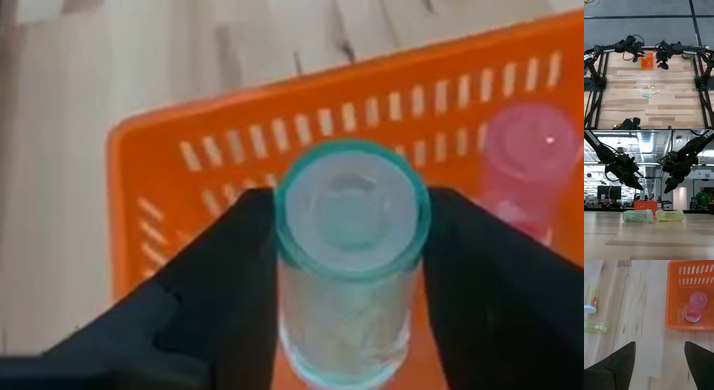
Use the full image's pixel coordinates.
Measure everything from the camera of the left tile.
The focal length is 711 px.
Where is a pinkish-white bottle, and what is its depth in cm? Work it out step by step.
Position in the image: (530, 154)
Edges: (482, 148), (570, 181)
Size in pixels = √((570 - 482)² + (181 - 148)²) = 94 px
Physical size ≈ 2.2 cm
Depth = focal length × physical size / size in pixels = 711 × 2.2 / 94 = 16.6 cm
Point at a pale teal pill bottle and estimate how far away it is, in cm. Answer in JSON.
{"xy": [351, 249], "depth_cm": 9.5}
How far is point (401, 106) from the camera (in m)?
0.209
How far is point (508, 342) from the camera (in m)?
0.073
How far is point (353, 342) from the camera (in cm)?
10.9
